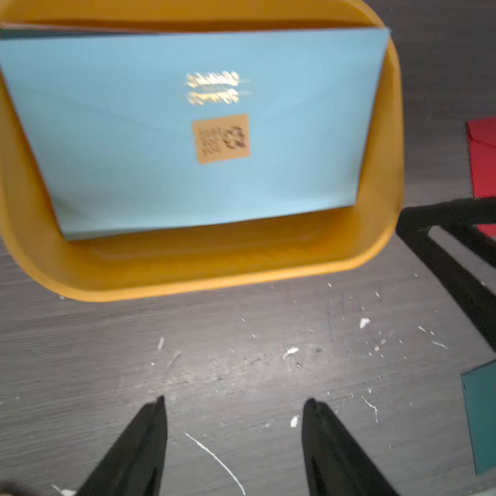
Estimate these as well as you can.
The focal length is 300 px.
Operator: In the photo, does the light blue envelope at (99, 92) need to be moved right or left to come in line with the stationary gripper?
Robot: right
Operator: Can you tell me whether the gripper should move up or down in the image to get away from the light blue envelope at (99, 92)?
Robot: down
